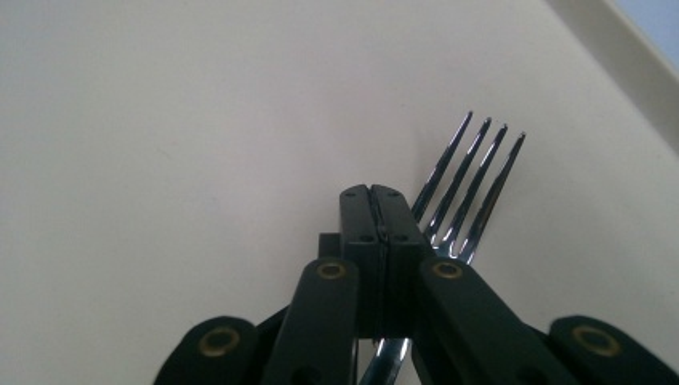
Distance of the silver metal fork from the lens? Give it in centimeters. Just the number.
10.6
